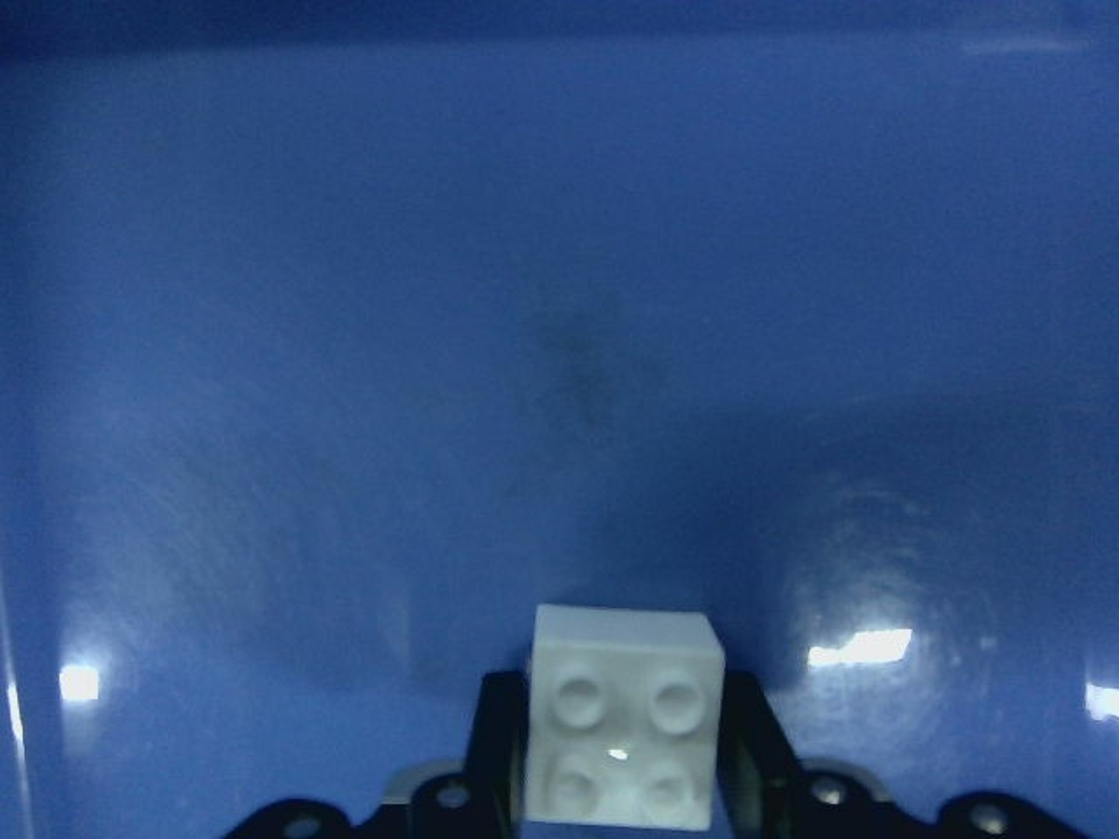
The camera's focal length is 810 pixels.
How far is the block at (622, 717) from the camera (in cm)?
14.2
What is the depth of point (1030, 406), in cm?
15.7
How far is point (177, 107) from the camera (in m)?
0.15
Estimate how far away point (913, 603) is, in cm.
16.2
